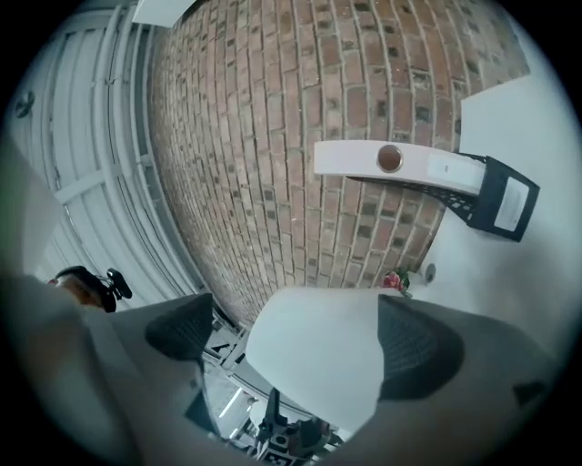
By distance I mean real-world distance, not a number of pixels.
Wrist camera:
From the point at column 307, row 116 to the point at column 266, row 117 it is 14 cm.
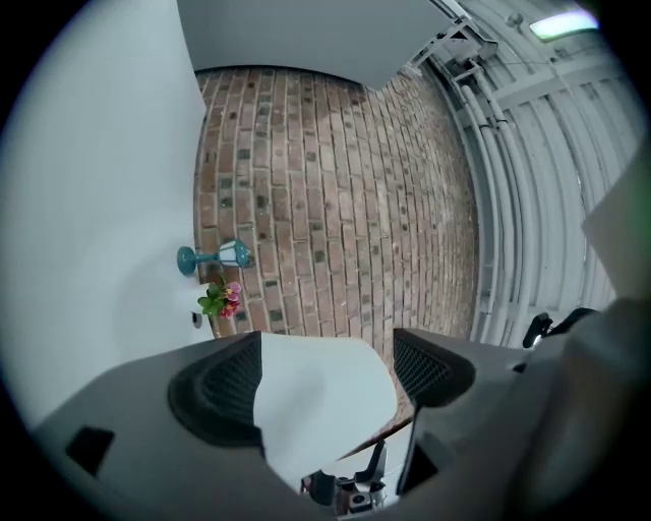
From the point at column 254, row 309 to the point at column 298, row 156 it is 55 cm.
